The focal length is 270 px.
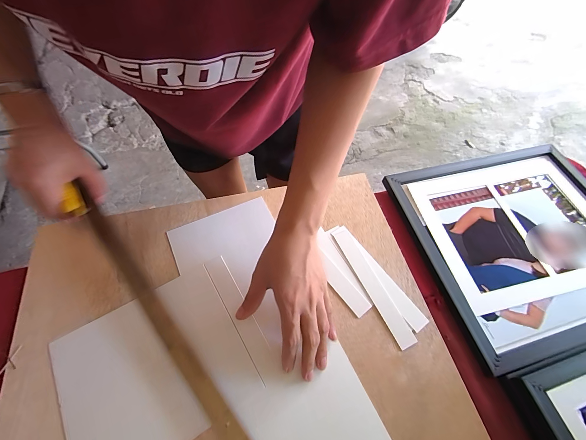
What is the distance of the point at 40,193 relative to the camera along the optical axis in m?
0.319

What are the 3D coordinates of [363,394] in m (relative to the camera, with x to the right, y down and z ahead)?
(0.083, 0.204, 0.315)

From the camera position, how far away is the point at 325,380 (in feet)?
1.056

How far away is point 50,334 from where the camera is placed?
1.071ft

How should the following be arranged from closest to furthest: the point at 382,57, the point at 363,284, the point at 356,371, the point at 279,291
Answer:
the point at 382,57 < the point at 279,291 < the point at 356,371 < the point at 363,284

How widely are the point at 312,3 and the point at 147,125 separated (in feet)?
5.454

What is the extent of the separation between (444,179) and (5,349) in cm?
65.5

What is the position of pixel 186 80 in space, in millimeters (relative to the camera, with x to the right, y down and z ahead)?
(-93, -121, 233)

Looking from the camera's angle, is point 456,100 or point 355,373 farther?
point 456,100

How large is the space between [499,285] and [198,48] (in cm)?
47.1

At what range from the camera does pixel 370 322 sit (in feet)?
1.166

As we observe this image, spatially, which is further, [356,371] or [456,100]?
[456,100]

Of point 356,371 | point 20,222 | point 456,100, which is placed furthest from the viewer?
point 456,100

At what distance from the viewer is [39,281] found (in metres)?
0.359

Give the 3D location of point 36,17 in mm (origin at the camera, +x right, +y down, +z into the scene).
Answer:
(-195, -154, 205)

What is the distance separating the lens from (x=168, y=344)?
0.309 m

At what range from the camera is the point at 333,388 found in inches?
12.57

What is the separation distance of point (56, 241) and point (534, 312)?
0.672 m

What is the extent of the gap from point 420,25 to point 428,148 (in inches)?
60.38

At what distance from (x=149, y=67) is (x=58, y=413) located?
1.198 feet

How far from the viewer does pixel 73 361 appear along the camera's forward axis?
1.025 feet

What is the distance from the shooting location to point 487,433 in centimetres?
30.4
